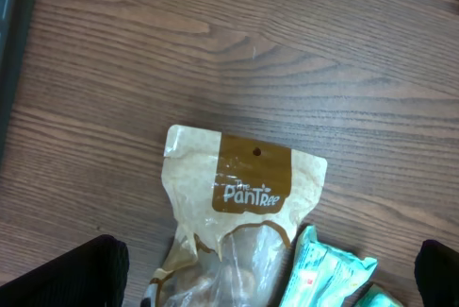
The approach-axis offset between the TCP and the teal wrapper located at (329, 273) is 128 mm.
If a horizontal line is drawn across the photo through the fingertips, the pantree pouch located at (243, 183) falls above it.
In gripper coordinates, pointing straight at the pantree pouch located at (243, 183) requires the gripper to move down.
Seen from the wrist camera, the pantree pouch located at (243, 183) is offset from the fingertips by 20 mm left.
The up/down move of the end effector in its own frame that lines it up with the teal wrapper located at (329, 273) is 154 mm down.
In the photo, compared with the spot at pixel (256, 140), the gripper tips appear lower.
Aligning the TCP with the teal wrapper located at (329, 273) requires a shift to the right.
